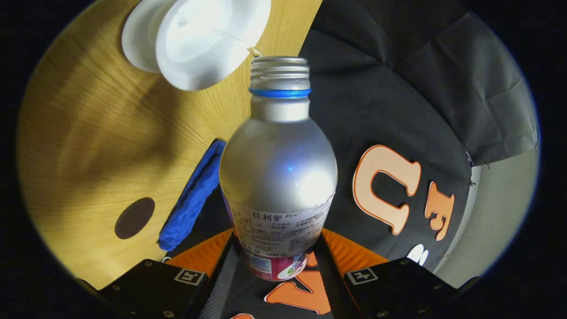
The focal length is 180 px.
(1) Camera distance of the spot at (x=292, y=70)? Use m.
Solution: 0.067m
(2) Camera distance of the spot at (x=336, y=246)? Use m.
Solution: 0.104m
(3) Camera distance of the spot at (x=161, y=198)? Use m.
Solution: 0.239m
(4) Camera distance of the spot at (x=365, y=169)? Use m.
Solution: 0.534m
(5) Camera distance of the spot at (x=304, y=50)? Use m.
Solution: 0.531m
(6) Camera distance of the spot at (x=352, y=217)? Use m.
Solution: 0.501m
